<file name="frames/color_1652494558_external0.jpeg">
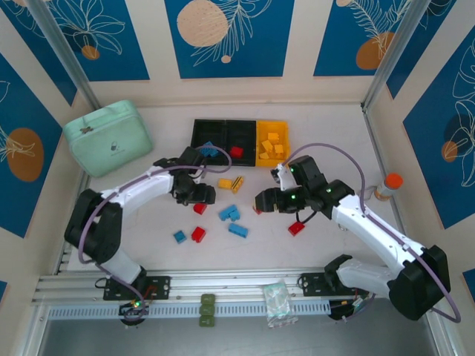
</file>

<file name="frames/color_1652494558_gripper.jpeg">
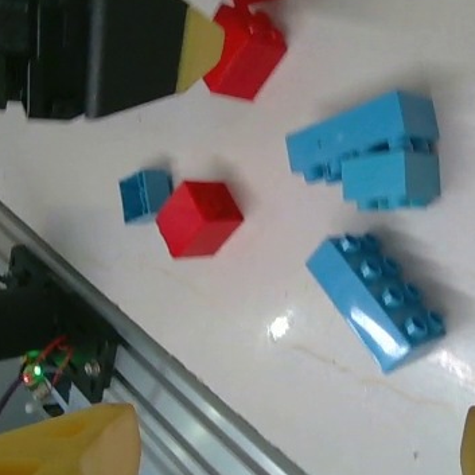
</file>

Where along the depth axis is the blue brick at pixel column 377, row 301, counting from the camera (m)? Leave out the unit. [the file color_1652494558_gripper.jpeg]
0.225
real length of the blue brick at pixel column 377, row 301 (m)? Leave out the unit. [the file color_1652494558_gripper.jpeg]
0.061
